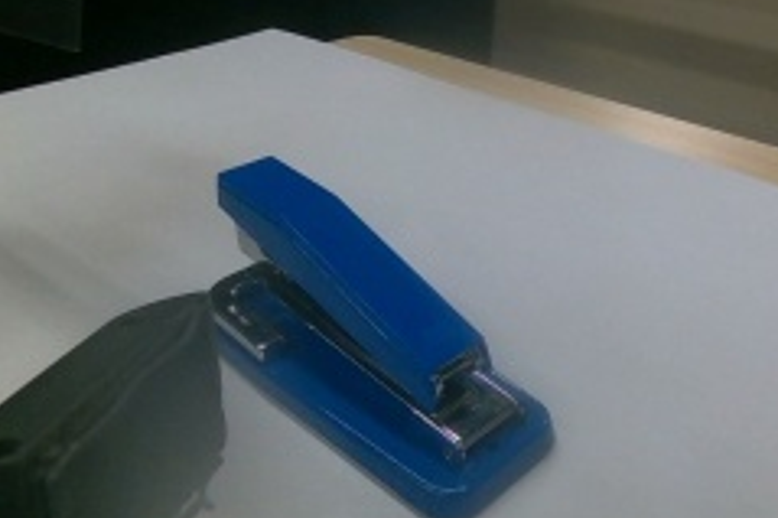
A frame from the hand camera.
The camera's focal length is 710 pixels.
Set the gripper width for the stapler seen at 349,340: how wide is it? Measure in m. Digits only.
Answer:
0.059
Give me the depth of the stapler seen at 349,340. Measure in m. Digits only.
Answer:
0.221
